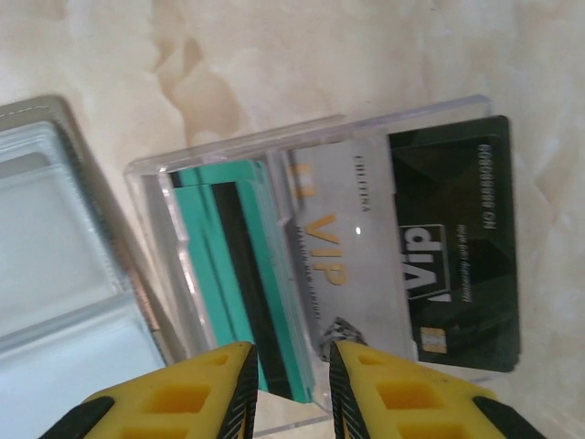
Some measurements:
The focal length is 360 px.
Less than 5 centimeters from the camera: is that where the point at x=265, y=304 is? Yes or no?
no
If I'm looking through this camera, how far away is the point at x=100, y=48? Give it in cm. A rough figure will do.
13 centimeters
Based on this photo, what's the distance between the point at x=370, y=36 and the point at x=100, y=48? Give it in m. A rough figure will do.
0.11 meters
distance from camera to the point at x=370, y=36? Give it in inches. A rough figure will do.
6 inches
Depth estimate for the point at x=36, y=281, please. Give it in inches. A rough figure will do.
5 inches
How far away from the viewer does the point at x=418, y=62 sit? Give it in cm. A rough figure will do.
17 centimeters
